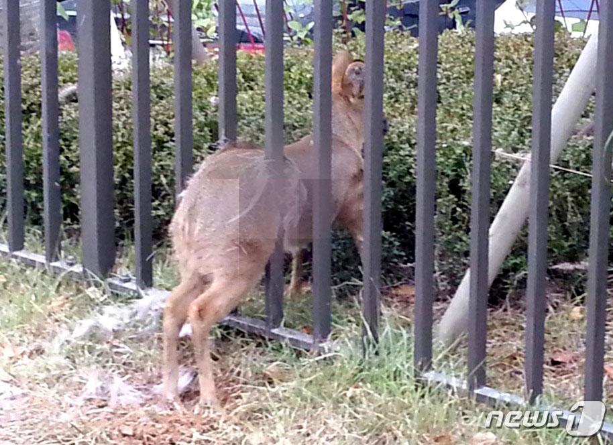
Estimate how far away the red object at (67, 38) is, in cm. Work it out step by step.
Edge pixels: (65, 30), (65, 51)
Actual size ≈ 18.5 cm
Size in the image = 51 - 30 = 21 px
Focal length ≈ 1070 px
Distance from the camera = focal length * actual size / size in the image = 1070 * 18.5 / 21 = 942.6 cm
